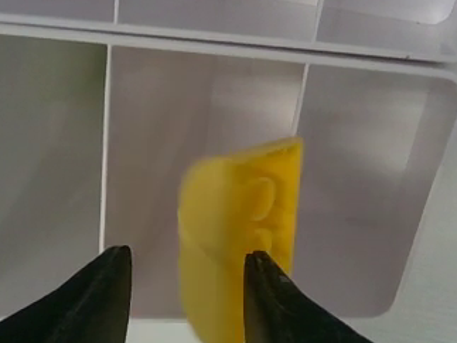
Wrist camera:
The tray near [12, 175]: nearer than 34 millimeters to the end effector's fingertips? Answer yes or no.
No.
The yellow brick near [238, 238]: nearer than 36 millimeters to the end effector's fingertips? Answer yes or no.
Yes.
